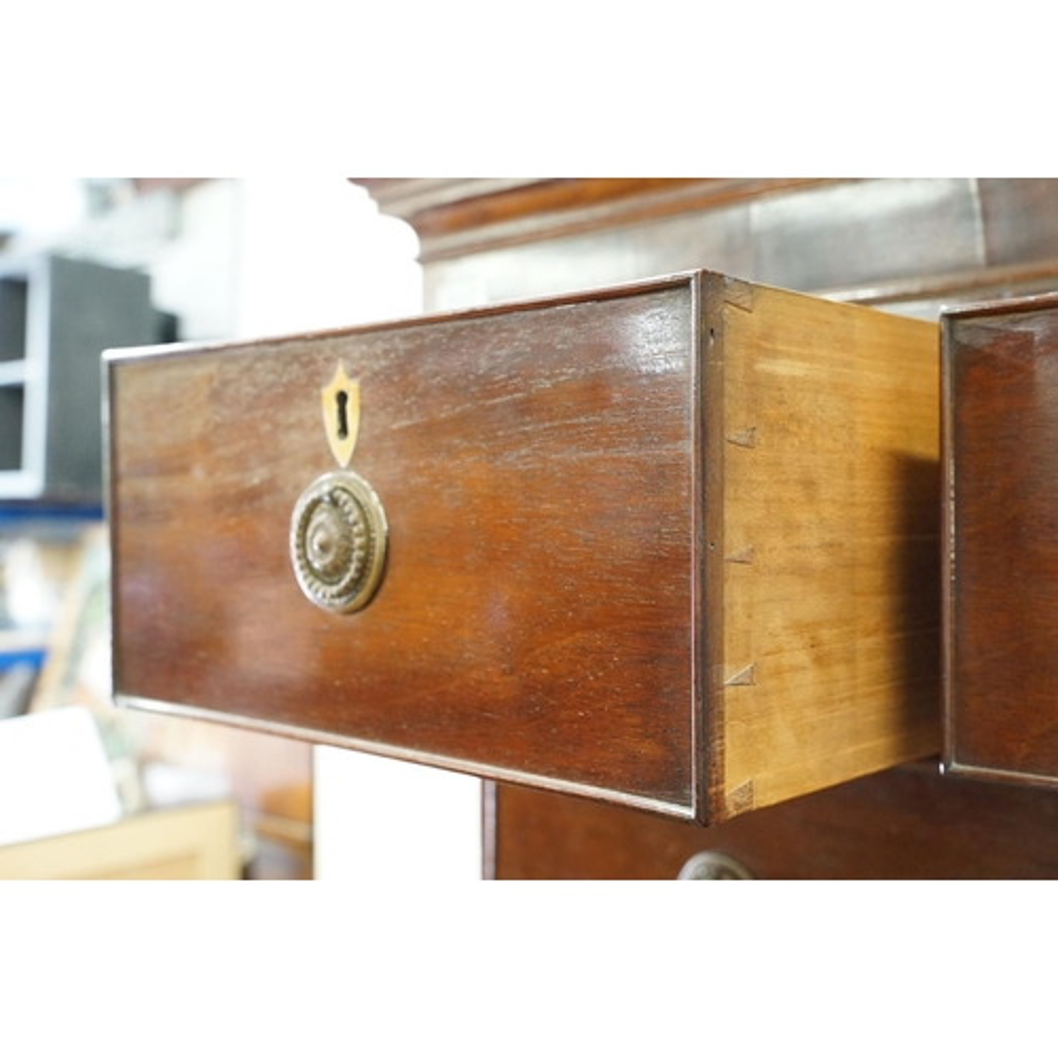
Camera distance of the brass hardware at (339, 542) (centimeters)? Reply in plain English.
Relative to the camera, the brass hardware at (339, 542) sits at a depth of 67.5 cm.
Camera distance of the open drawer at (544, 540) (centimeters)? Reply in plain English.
Relative to the camera, the open drawer at (544, 540) sits at a depth of 61.5 cm.
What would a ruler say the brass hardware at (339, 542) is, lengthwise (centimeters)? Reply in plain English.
At full length, the brass hardware at (339, 542) measures close to 5.1 cm.
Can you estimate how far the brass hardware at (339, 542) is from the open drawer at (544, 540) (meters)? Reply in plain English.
The real-world distance between the open drawer at (544, 540) and the brass hardware at (339, 542) is approximately 0.095 m.
